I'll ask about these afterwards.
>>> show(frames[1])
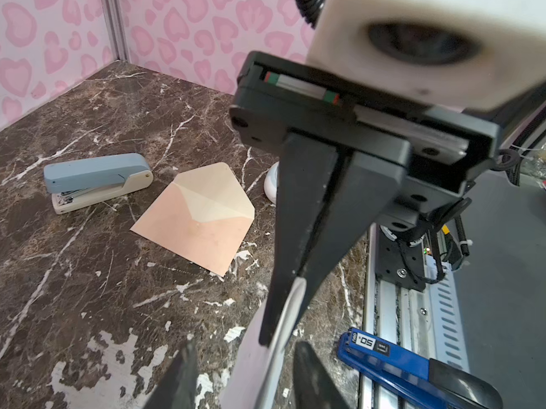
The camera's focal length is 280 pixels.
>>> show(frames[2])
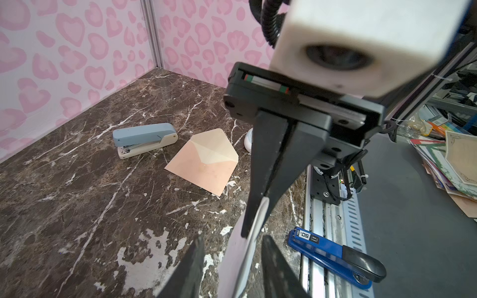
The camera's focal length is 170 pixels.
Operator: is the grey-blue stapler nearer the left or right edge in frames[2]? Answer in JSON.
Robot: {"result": "left"}
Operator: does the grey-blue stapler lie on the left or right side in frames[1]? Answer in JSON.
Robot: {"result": "left"}
